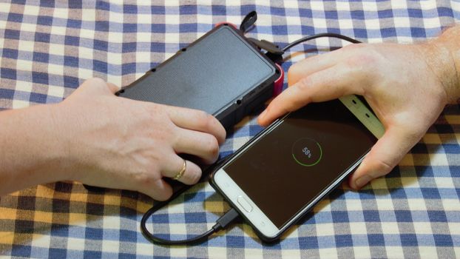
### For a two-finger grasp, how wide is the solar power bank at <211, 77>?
8.0 cm

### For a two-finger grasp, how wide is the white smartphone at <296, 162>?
7.2 cm

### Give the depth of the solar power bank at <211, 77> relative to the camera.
60.2 cm

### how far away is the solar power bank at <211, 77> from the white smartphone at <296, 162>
10.1 cm

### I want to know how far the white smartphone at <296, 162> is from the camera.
58.2 cm

